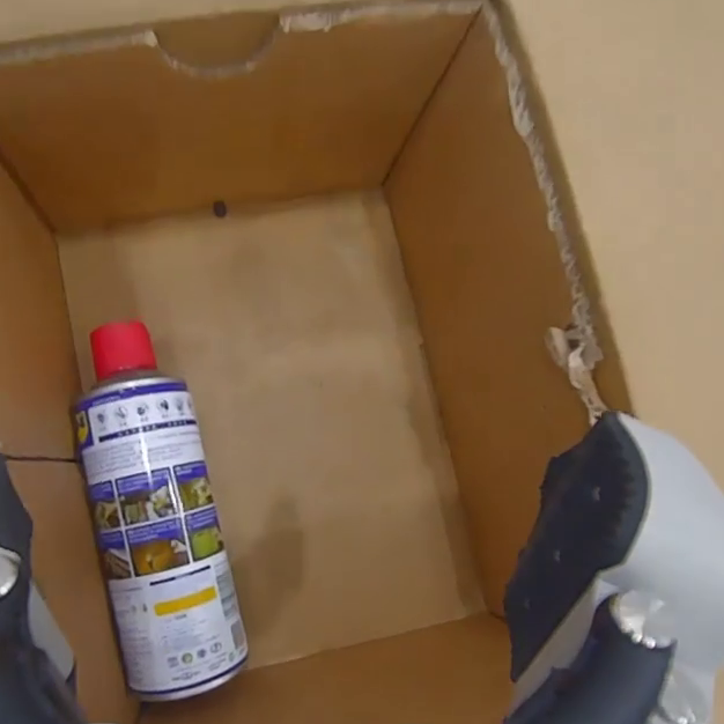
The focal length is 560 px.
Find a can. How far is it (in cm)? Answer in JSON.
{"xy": [156, 522], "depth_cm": 27.3}
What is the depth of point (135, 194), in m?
0.318
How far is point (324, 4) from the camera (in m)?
0.212
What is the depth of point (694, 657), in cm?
7.3
